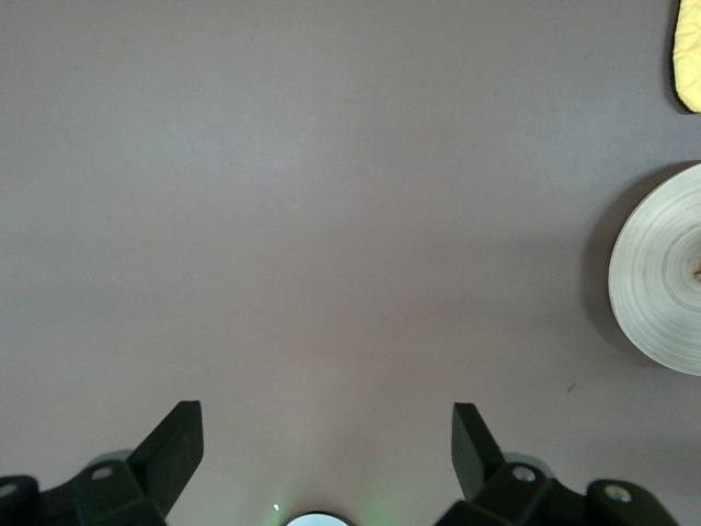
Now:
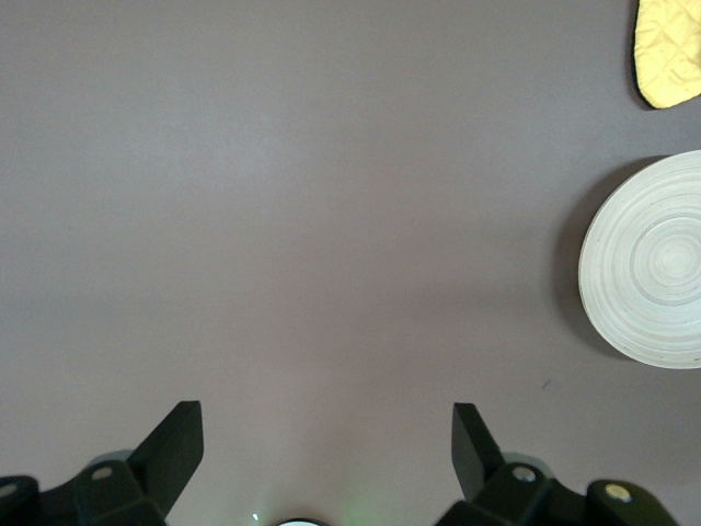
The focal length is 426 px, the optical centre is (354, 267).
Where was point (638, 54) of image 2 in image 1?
[677, 57]
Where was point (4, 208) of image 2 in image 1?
[49, 198]
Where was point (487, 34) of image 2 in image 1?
[523, 36]
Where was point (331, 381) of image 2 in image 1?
[355, 377]
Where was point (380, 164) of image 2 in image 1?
[412, 163]
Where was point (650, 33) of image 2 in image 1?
[690, 36]
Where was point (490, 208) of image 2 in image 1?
[520, 209]
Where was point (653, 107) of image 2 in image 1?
[691, 111]
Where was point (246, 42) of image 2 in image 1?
[285, 41]
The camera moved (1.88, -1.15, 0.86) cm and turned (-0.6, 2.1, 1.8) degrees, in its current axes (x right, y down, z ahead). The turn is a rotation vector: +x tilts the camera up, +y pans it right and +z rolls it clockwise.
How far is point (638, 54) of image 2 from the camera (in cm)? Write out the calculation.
Match in image 1: (677, 57)
Lens distortion: small
Corrected for the turn = (677, 57) rotated by (0.6, -2.1, -1.8) degrees = (648, 47)
Disparity in x = 648 - 638 = 10 px
Pixels from centre = 648 - 354 = 294 px
Depth = (focal length * move right - pixels from centre * move ahead) / disparity = (426 * 1.88 - 294 * 0.86) / 10 = (800.88 - 252.84) / 10 = 548.04 / 10 = 54.8 cm
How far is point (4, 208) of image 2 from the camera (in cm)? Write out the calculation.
Match in image 1: (49, 198)
Lens distortion: small
Corrected for the turn = (49, 198) rotated by (0.6, -2.1, -1.8) degrees = (22, 202)
Disparity in x = 22 - 4 = 18 px
Pixels from centre = 22 - 354 = -332 px
Depth = (focal length * move right - pixels from centre * move ahead) / disparity = (426 * 1.88 - (-332) * 0.86) / 18 = (800.88 - (-285.52)) / 18 = 1086.4 / 18 = 60.4 cm
